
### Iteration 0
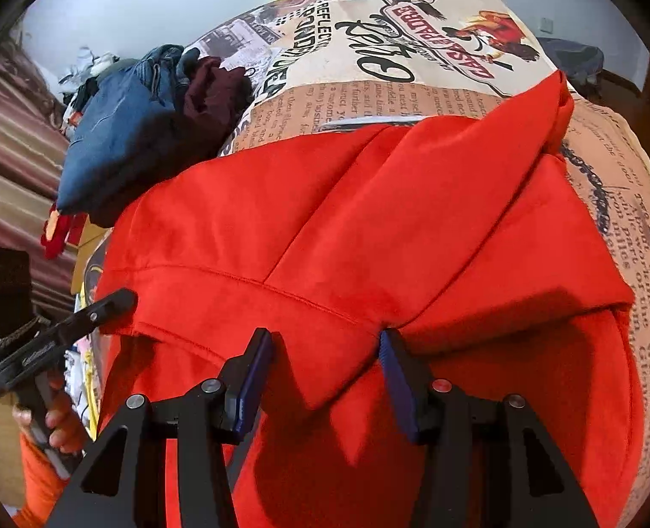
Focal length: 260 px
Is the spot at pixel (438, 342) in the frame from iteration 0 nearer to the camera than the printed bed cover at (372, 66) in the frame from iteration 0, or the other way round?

the spot at pixel (438, 342) in the frame from iteration 0

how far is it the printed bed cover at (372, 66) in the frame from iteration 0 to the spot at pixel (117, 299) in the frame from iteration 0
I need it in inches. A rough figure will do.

around 13 in


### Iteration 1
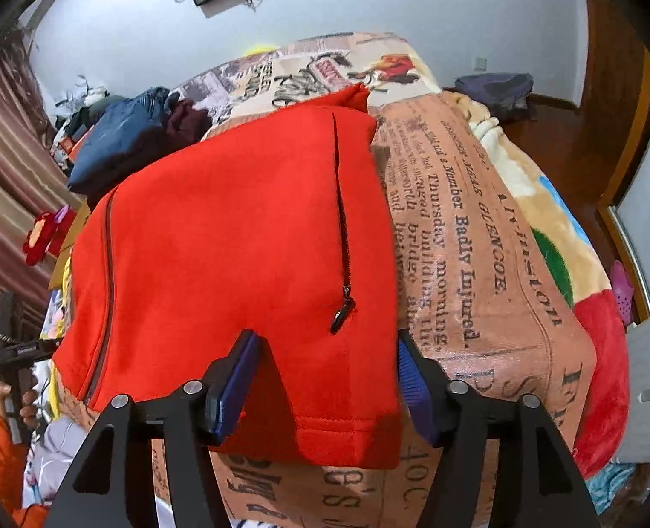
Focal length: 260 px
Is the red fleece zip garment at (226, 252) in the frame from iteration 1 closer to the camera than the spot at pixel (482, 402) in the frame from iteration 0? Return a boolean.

false


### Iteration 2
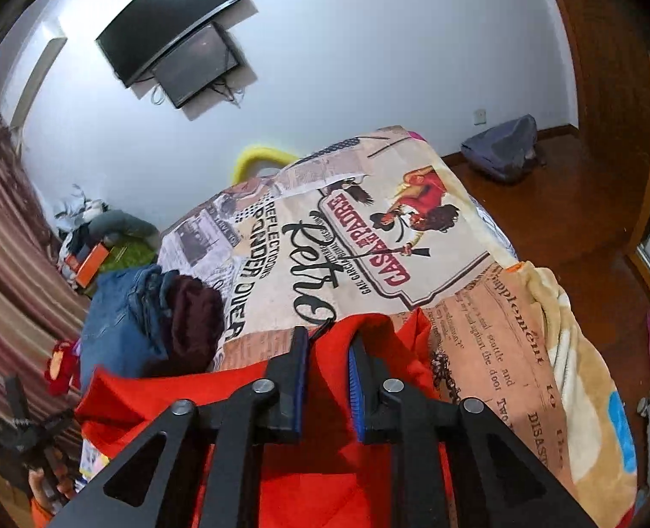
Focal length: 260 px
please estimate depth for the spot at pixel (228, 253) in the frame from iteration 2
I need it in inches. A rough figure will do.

around 23 in


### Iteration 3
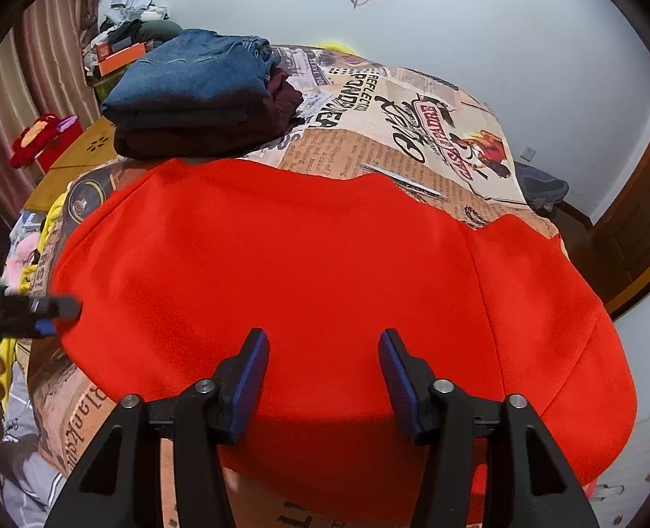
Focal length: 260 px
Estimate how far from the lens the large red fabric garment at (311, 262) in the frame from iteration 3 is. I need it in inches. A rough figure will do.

around 7 in

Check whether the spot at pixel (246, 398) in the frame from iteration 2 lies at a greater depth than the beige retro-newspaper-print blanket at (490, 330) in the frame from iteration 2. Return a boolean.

false


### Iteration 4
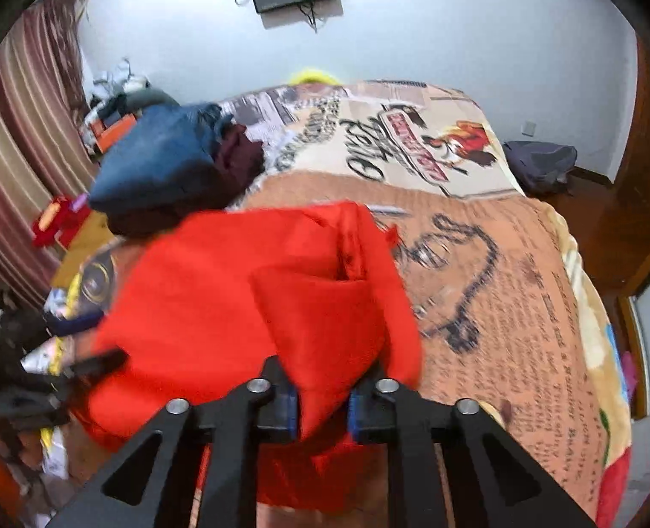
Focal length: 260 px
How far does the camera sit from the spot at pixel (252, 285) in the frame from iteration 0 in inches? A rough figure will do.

around 5 in

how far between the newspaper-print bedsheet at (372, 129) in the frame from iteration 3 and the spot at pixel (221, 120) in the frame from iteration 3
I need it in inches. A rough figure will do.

around 8 in

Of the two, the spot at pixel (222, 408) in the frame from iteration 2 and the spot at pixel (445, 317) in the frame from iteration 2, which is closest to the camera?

the spot at pixel (222, 408) in the frame from iteration 2

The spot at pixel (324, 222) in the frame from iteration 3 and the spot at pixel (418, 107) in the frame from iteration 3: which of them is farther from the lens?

the spot at pixel (418, 107) in the frame from iteration 3

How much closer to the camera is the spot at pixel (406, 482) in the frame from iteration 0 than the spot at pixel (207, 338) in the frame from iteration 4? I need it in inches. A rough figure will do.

3 in

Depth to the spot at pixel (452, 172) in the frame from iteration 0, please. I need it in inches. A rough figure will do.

around 4 in

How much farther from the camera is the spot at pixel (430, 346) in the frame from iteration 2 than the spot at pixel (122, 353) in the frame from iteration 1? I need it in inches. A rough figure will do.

6 in

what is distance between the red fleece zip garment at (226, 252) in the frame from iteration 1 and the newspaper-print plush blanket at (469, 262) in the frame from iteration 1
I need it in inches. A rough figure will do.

around 5 in

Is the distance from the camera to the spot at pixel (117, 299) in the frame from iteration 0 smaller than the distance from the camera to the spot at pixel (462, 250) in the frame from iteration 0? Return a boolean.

false

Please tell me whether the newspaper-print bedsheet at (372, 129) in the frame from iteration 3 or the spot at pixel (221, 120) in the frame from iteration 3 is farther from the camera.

the newspaper-print bedsheet at (372, 129) in the frame from iteration 3

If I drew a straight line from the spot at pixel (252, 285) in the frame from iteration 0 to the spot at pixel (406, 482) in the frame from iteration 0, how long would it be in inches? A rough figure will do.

around 5 in

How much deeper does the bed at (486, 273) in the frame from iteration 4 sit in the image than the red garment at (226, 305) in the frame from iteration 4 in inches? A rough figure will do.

around 1 in

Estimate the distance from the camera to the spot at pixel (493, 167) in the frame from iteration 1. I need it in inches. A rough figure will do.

around 7 in

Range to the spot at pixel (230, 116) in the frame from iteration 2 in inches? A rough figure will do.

around 43 in

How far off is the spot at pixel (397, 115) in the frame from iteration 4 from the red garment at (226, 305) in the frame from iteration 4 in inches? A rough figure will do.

around 21 in

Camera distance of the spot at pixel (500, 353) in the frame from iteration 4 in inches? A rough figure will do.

around 5 in

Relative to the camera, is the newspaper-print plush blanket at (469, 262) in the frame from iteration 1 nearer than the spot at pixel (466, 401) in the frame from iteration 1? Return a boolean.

false

